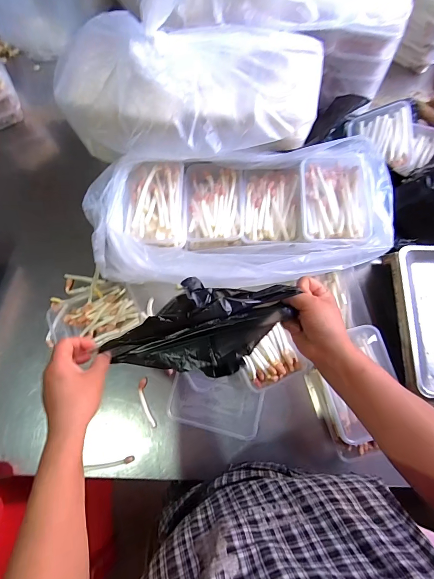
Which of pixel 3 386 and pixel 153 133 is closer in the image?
pixel 153 133

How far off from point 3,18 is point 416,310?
3.686 feet

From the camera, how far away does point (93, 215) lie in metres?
0.572

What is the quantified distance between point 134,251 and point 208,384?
0.279 metres

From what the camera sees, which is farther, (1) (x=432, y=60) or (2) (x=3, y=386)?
(1) (x=432, y=60)

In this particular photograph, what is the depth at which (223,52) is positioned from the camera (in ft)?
1.604

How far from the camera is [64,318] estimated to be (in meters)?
0.631

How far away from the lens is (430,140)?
64.2 cm

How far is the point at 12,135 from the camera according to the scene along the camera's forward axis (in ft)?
2.651

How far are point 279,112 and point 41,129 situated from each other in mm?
669

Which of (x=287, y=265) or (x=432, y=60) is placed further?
(x=432, y=60)

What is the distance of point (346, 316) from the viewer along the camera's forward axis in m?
0.587

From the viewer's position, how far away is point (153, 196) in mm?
579

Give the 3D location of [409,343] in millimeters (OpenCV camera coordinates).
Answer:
(311, 87, 514)

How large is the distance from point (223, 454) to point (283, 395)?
0.150m

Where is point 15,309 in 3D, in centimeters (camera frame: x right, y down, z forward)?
(-46.5, 4.7, 73.2)

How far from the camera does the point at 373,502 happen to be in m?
0.292

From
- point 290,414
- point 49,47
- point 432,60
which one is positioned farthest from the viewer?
point 49,47

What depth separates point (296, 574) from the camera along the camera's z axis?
0.765ft

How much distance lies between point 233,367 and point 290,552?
8.49 inches

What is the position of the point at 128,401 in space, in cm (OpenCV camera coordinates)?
(-16.6, 21.1, 59.9)

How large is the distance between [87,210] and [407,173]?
23.18 inches

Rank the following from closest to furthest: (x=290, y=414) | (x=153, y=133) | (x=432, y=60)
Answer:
1. (x=153, y=133)
2. (x=290, y=414)
3. (x=432, y=60)
